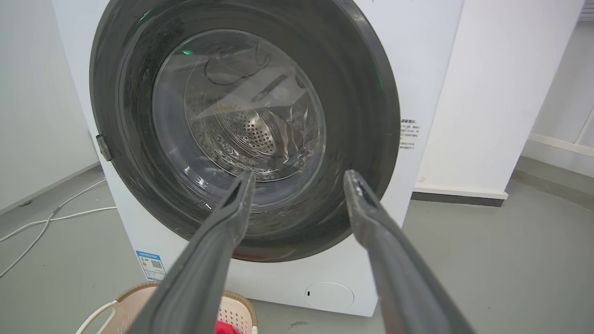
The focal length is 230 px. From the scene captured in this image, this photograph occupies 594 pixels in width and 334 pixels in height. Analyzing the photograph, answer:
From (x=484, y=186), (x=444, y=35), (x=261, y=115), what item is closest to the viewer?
(x=444, y=35)

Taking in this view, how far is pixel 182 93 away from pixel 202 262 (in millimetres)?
394

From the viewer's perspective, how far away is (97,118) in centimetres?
38.4

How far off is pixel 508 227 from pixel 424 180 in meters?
0.34

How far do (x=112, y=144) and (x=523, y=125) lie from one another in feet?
3.60

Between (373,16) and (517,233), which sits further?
(517,233)

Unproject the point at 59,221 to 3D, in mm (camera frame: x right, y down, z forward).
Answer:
(-914, 218, 844)

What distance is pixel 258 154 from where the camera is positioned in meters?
0.45

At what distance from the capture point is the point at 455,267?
676 mm

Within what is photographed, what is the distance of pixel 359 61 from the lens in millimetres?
273

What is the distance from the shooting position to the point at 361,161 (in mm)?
326

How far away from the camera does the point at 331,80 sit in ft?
0.98

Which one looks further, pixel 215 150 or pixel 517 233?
pixel 517 233

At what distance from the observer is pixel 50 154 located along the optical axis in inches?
39.02

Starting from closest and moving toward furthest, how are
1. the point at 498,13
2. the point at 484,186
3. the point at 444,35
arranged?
1. the point at 444,35
2. the point at 498,13
3. the point at 484,186

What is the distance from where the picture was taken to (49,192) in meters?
0.99

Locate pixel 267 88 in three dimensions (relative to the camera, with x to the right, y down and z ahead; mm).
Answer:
(-46, -128, 380)

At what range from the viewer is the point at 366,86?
11.14 inches

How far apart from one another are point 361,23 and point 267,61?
0.14 meters

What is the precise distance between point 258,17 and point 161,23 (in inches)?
5.65

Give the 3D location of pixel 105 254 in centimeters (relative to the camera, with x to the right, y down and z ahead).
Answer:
(-62.6, 29.3, 72.9)

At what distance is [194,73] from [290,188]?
0.26 m

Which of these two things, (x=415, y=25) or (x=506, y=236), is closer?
(x=415, y=25)
